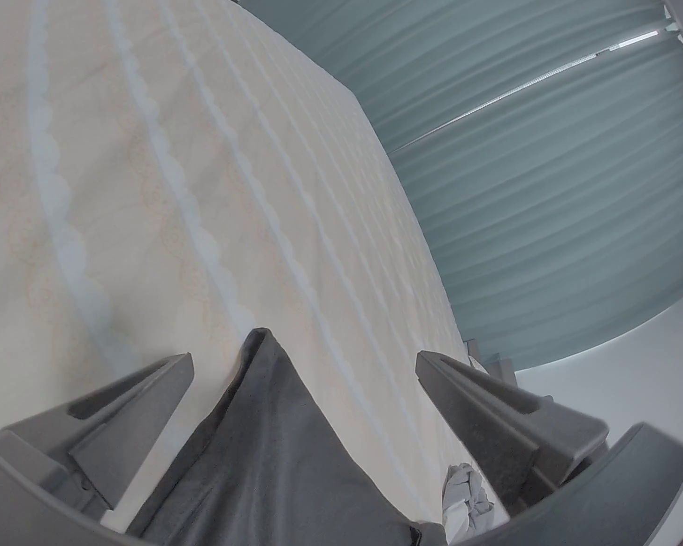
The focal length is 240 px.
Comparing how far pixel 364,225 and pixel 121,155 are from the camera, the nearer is pixel 121,155.
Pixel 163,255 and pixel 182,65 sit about nineteen centimetres from each other.
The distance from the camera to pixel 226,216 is sixteen centimetres.
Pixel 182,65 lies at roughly fourteen centimetres from the camera.
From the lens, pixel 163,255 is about eleven centimetres away.
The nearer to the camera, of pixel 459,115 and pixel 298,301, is pixel 298,301.
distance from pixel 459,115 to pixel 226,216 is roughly one hundred thirty-seven centimetres
